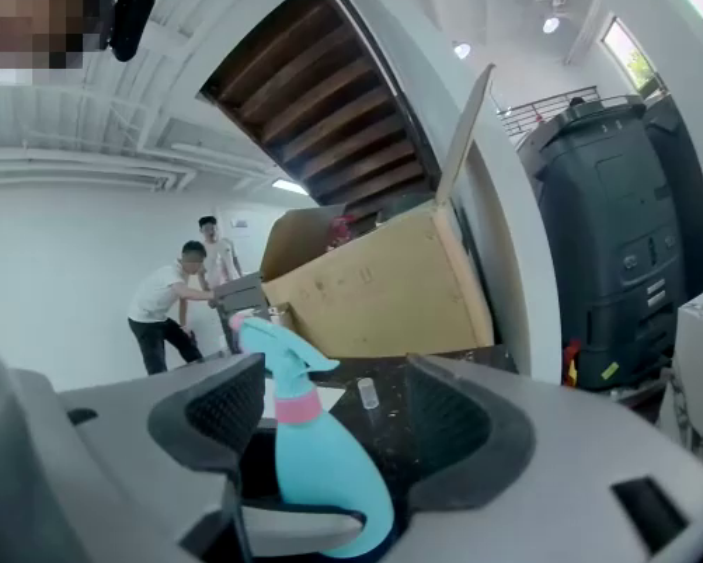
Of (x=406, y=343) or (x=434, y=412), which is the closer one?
(x=434, y=412)

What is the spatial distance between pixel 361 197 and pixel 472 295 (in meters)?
2.050

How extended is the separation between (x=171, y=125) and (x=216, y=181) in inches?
46.85

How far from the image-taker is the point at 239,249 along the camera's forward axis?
2635mm

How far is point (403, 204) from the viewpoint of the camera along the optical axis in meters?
1.205

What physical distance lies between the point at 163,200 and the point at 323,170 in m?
1.905

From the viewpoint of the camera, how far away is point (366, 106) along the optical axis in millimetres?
1331

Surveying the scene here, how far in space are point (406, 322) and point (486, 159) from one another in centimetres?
46.6

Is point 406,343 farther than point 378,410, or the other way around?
point 406,343

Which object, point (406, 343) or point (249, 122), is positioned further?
point (249, 122)

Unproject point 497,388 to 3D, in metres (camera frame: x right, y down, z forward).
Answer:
(0.044, 0.033, 0.056)

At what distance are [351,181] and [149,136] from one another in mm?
1974

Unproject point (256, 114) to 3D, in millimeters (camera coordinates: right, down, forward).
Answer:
(-778, -1376, 1327)

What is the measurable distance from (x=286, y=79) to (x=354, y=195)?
133.2cm

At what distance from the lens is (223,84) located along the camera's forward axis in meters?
1.067

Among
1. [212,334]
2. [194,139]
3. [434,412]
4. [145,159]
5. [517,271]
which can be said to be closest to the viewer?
[434,412]

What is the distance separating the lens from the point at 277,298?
57.2 cm

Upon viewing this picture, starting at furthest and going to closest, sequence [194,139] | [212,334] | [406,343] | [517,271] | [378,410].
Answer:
[212,334], [194,139], [517,271], [406,343], [378,410]

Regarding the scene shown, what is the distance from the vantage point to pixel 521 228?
458mm

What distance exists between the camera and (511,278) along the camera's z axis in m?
0.520

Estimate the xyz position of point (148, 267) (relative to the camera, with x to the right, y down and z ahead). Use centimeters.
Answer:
(-207.9, -8.3, 162.6)

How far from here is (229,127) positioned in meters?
1.439

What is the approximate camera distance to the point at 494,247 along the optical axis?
0.711m
